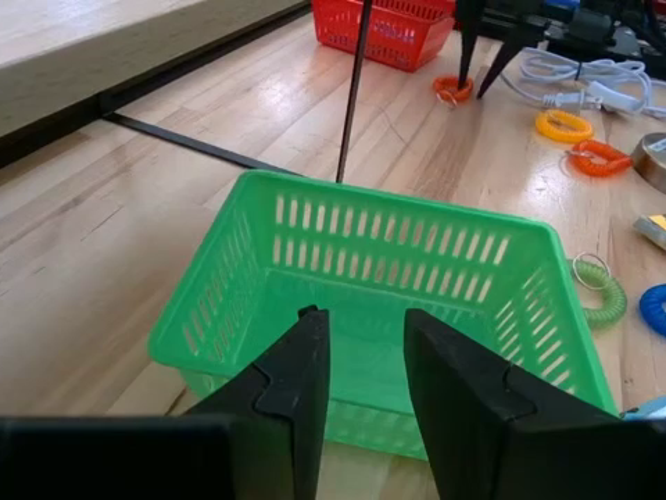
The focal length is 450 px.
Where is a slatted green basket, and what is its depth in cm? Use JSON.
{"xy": [366, 264], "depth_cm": 24.2}
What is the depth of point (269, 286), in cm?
24.7
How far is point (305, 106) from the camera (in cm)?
41.6
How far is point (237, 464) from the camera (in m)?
0.04
